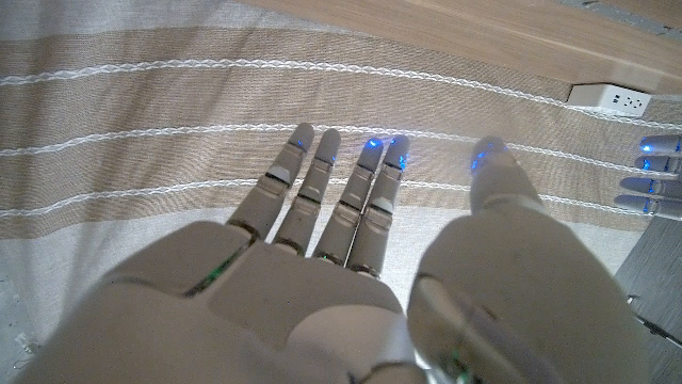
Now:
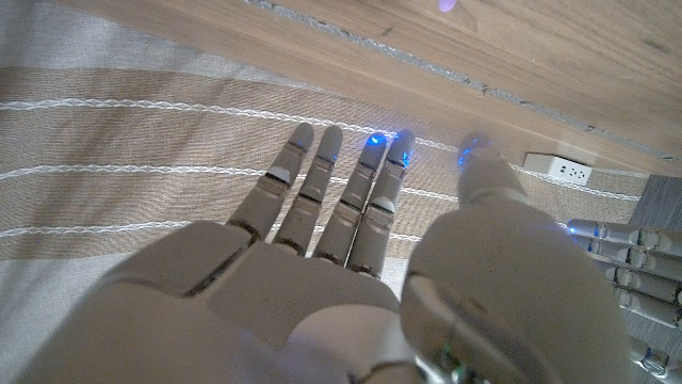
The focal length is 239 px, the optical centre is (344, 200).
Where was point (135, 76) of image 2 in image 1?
[162, 35]
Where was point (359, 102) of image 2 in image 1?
[386, 42]
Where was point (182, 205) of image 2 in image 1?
[220, 164]
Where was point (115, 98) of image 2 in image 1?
[146, 60]
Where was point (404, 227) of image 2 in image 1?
[435, 175]
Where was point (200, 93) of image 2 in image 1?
[225, 47]
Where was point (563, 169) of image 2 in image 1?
[616, 98]
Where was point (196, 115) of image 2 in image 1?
[224, 71]
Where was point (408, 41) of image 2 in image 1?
out of view
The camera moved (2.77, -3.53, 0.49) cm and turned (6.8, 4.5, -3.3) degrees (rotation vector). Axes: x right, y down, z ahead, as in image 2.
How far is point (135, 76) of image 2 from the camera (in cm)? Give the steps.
Match in image 1: (162, 35)
Lens distortion: small, but non-square pixels can throw off triangulation
Estimated depth ~ 41.3 cm
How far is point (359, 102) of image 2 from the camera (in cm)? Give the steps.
Match in image 1: (386, 42)
Lens distortion: small, but non-square pixels can throw off triangulation
Estimated depth ~ 49.1 cm
